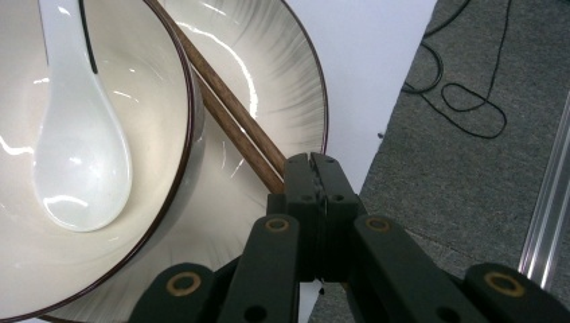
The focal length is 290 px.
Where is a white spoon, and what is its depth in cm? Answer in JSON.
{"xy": [77, 147], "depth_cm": 12.4}
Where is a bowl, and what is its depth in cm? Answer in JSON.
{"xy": [176, 101], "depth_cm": 13.3}
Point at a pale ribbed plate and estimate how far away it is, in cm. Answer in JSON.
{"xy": [269, 63], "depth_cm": 15.8}
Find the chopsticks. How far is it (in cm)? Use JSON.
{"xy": [231, 117], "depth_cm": 12.7}
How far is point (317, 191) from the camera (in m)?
0.09
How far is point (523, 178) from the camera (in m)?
0.83
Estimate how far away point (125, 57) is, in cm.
12.9
